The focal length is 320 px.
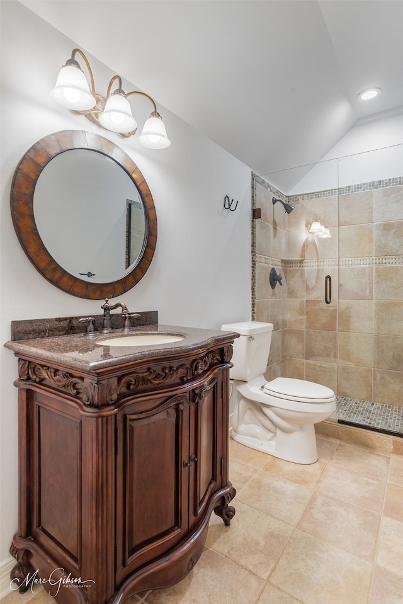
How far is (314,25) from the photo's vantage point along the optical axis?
71.0 inches

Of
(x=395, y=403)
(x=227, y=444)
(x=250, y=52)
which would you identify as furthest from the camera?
(x=395, y=403)

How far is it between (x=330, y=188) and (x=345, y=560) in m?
2.80

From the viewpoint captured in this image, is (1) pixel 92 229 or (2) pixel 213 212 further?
(2) pixel 213 212

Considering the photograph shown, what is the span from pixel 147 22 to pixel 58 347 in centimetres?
151

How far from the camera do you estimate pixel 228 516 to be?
151cm

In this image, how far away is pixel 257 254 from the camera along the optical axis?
280cm

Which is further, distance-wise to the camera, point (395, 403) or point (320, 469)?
point (395, 403)

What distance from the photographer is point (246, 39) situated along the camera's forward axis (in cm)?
171

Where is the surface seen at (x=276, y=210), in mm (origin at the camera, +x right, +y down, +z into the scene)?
(729, -884, 3088)

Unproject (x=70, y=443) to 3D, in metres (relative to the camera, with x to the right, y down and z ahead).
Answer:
(-0.41, 0.45, 1.01)

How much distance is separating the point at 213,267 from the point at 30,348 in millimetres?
1421

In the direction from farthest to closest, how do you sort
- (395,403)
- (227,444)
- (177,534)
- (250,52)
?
(395,403), (250,52), (227,444), (177,534)

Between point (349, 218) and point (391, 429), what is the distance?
1799mm

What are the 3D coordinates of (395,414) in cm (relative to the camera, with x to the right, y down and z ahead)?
(155, 90, 255)

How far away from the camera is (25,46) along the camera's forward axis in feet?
4.07

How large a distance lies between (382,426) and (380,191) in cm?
195

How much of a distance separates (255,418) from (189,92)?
2.18 meters

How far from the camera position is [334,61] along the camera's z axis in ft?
7.04

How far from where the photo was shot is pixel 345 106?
8.69 feet

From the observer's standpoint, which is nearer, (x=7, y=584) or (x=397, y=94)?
(x=7, y=584)

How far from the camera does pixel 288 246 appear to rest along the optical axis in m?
3.22

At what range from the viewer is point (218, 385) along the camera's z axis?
1.39 metres
